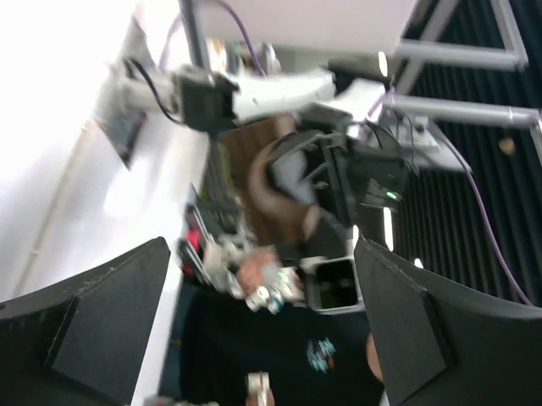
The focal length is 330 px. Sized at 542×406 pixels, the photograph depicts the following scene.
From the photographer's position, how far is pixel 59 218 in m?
0.381

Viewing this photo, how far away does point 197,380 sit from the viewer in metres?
0.929

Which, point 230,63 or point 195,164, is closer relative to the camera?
point 195,164

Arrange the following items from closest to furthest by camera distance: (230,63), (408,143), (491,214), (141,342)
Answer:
1. (141,342)
2. (408,143)
3. (230,63)
4. (491,214)

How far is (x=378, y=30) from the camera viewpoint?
0.888 metres

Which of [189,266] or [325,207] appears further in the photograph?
[189,266]

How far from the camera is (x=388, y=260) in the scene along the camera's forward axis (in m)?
0.109

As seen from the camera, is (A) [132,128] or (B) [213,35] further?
(B) [213,35]

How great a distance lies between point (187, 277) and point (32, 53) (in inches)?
35.04

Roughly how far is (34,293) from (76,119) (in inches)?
15.17

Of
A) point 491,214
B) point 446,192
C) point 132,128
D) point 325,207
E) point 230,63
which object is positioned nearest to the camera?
point 325,207

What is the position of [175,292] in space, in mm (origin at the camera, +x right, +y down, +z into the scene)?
(-272, 245, 912)

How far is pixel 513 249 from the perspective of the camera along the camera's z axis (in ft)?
8.245

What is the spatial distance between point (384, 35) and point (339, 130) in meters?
0.696

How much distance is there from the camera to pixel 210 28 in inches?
35.20

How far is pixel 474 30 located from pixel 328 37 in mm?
3145

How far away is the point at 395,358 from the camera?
3.92 inches

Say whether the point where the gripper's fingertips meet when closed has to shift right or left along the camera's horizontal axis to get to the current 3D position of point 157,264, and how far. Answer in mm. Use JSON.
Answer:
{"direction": "left", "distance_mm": 41}

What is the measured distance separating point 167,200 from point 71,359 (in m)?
0.718

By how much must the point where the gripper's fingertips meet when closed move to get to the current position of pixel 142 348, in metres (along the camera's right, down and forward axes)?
(-0.041, 0.035, -0.029)

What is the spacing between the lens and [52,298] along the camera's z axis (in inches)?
3.15

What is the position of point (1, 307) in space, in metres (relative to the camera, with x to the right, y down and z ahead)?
(-0.062, 0.024, 0.075)

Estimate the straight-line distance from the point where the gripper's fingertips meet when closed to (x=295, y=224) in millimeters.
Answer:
79

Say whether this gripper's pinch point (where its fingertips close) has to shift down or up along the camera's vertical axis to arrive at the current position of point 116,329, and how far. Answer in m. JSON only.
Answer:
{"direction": "down", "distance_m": 0.020}

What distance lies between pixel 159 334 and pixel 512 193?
9.169 feet

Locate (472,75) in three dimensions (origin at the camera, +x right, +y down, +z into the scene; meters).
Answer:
(1.849, -1.194, 3.069)

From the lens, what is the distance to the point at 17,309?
7.1 cm
